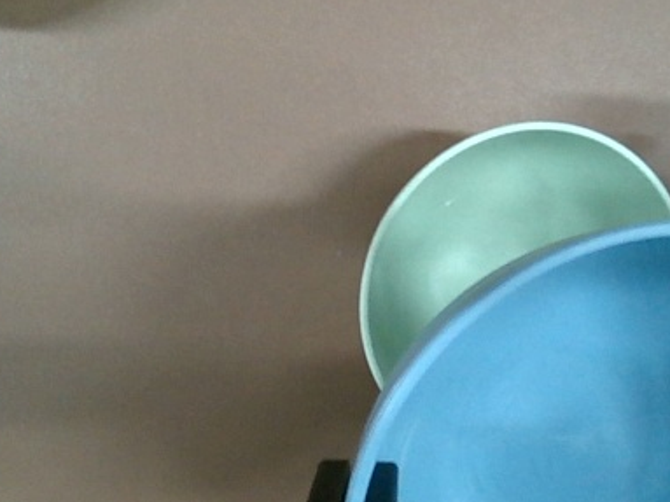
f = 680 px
distance from camera to the green bowl at (508, 219) (millimeters): 295
pixel (642, 112) depth (millimeters): 302
viewer distance to pixel (140, 462) (millimeters): 300
the green bowl at (508, 219) to pixel (403, 277) straight line (millimeters): 55
depth to pixel (13, 119) (millimeters): 273
